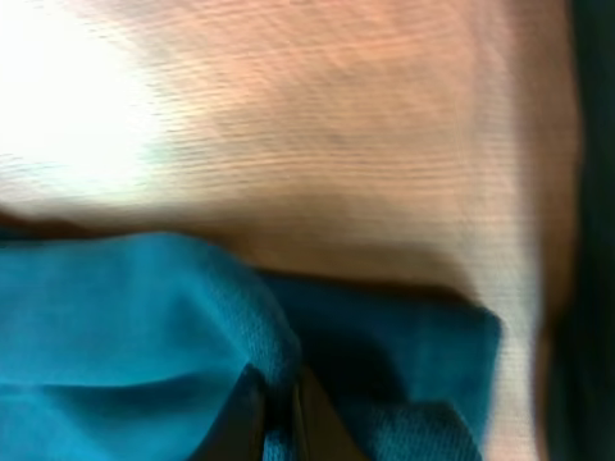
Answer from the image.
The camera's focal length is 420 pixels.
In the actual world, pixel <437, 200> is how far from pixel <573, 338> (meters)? Roughly 0.066 meters.
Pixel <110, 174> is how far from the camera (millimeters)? The depth is 150 millimeters.
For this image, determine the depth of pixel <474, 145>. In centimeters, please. The camera is 13.0 centimeters from pixel <474, 145>.
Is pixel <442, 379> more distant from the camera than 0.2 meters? No
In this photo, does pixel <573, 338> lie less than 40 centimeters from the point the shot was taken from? Yes
